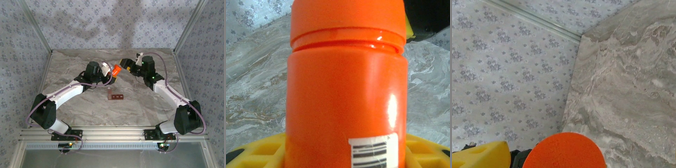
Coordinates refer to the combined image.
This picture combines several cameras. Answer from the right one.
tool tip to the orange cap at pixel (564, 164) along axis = 0.8 centimeters.
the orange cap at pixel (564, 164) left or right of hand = Left.
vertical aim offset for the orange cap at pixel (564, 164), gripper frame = Down 2.0 centimeters.
